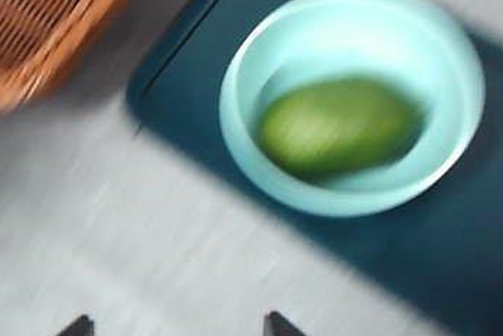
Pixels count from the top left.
### To slide the avocado away from the centre of the photo, which side of it should you push on, right or left?
left

### If the camera swivels sideways, in which direction, right or left, does the pale green bowl seen at (352,16) get centred before it is lost?
right

